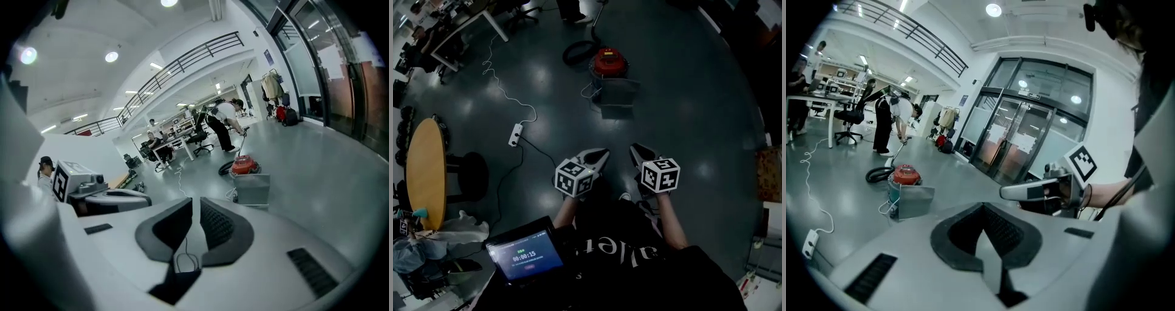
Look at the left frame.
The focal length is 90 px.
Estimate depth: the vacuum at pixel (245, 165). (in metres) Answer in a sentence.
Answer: Relative to the camera, the vacuum at pixel (245, 165) sits at a depth of 0.772 m.
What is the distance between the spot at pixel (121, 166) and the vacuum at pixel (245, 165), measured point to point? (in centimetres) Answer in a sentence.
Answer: The estimated distance from the vacuum at pixel (245, 165) to the spot at pixel (121, 166) is 467.3 cm.
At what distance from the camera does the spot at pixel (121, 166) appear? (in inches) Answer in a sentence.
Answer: The estimated depth of the spot at pixel (121, 166) from the camera is 136.6 in.
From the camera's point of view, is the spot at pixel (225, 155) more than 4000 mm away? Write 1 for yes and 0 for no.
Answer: 0
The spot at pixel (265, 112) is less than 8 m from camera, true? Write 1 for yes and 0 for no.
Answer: 1
